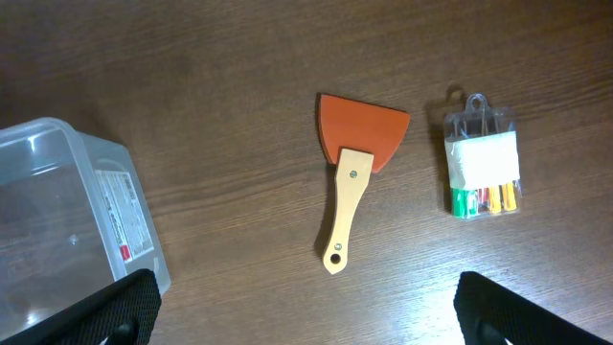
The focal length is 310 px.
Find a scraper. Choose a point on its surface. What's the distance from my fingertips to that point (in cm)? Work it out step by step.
Where the fingertips would meet: pixel (303, 285), depth ≈ 9.5 cm
Scraper: pixel (351, 187), depth ≈ 32.1 cm
Forward = object depth - fingertip depth = 32.1 - 9.5 = 22.6 cm
Right of the fingertips ≈ 5.0 cm
Down from the fingertips ≈ -1.8 cm
Total distance = sqrt(forward^2 + right^2 + down^2) = sqrt(22.6^2 + 5.0^2 + (-1.8)^2) = 23.2 cm
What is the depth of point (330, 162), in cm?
32.9
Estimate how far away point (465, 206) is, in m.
0.317
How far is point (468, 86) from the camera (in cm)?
34.2
